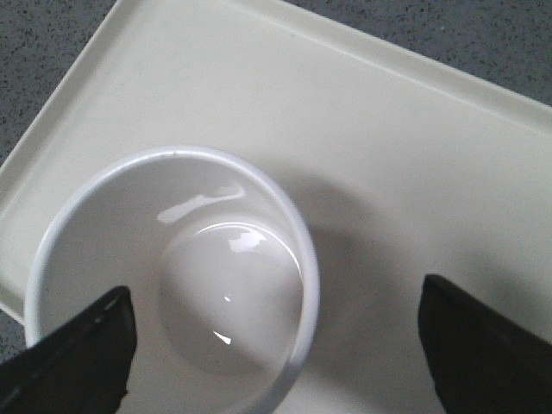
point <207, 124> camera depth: 24.3cm
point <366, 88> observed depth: 23.5cm
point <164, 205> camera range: 17.8cm
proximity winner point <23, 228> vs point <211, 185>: point <211, 185>
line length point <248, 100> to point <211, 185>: 9.3cm
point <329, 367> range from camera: 20.2cm
